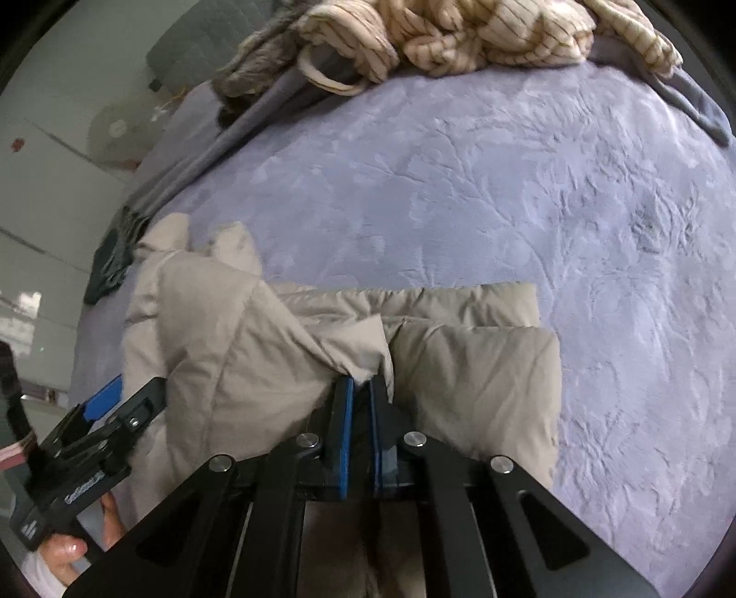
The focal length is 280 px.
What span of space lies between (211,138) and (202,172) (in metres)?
0.125

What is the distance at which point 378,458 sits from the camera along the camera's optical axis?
6.9 cm

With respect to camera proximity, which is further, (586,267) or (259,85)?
(259,85)

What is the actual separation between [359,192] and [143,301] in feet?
0.612

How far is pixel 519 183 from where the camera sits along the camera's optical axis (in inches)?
6.35

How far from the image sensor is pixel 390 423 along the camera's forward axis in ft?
0.275

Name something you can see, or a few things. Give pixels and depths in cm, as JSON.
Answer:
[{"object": "lavender bedspread", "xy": [506, 184], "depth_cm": 16.6}]

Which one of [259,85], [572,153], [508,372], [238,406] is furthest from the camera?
[259,85]

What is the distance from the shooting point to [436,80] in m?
0.255

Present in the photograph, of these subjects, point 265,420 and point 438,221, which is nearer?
point 265,420

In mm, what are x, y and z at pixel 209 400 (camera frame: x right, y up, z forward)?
(-70, -43, 111)

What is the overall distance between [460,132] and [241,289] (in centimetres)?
21.7

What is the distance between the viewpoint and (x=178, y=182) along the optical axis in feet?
1.370

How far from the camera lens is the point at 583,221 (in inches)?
5.28

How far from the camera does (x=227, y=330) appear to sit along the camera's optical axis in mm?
117

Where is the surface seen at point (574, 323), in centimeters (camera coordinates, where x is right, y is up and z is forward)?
(12.0, -0.9, 12.5)

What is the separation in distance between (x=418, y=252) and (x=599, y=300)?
0.404 feet

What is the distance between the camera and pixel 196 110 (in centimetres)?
63.7
